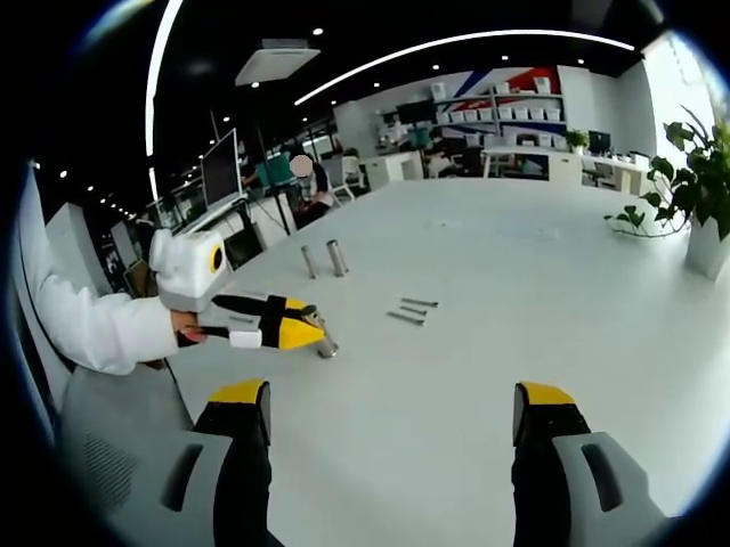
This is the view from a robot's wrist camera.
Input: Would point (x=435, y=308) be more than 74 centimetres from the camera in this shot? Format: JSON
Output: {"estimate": false}
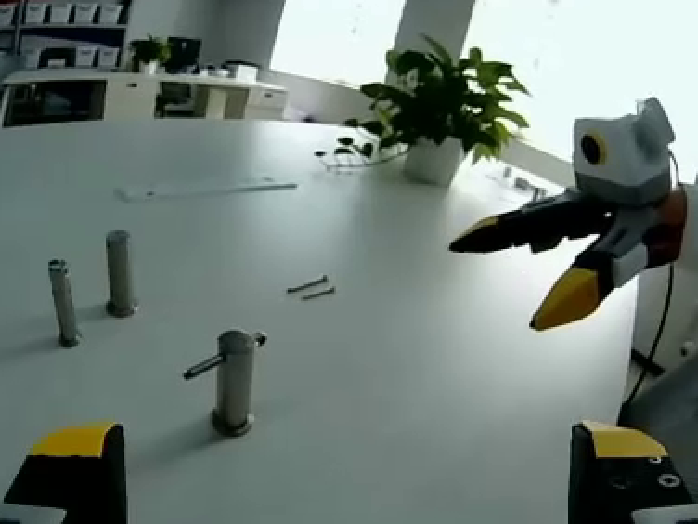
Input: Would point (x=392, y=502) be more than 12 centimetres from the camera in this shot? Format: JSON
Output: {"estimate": true}
